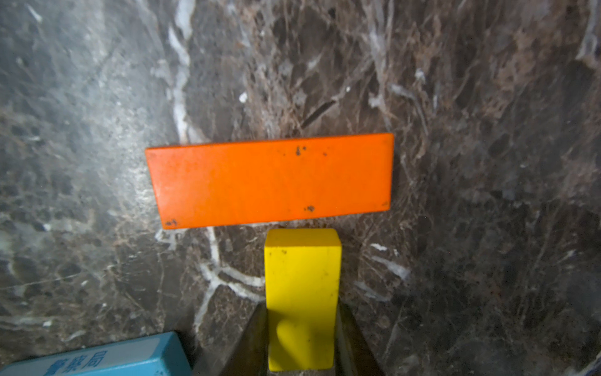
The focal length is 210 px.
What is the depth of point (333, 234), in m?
0.087
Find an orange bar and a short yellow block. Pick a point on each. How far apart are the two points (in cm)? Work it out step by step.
Orange bar: pixel (255, 182), depth ≈ 7.7 cm
Short yellow block: pixel (303, 252), depth ≈ 8.0 cm
Offset across the image ≈ 3.0 cm
Depth offset = 8.0 - 7.7 = 0.3 cm
Straight-line distance = √(offset across the image² + depth offset²) = √(3.0² + 0.3²) = 3.0 cm
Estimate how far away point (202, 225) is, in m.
0.080
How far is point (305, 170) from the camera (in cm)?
7.7
